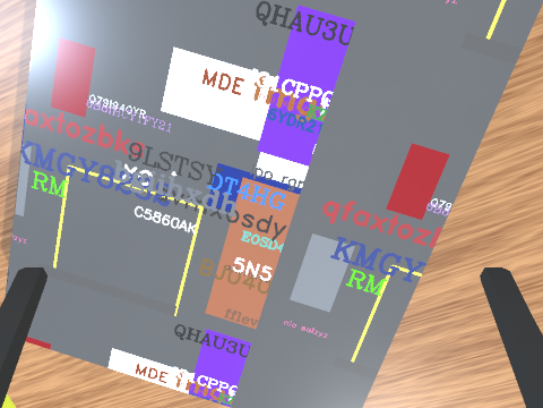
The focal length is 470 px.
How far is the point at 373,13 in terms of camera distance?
147 millimetres

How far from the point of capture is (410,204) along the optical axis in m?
0.165

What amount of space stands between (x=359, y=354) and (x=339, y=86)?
0.334 feet

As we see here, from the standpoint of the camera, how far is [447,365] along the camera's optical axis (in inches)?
8.16

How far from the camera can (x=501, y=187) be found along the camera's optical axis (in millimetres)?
181

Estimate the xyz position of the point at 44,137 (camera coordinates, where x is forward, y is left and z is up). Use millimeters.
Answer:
(170, 83, 24)

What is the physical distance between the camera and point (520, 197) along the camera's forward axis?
0.182 metres

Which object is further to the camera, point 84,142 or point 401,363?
point 401,363

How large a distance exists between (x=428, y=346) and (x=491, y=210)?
0.065 m

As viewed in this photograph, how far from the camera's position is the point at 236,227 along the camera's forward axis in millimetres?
174

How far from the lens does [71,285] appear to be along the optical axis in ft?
0.617

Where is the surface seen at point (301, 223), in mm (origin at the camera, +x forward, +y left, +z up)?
(171, -11, -7)

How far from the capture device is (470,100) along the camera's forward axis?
6.00 inches

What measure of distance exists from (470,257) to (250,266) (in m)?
0.088

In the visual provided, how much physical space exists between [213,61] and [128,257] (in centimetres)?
8.1

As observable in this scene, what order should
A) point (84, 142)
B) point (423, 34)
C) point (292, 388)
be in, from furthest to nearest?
point (292, 388) > point (84, 142) > point (423, 34)
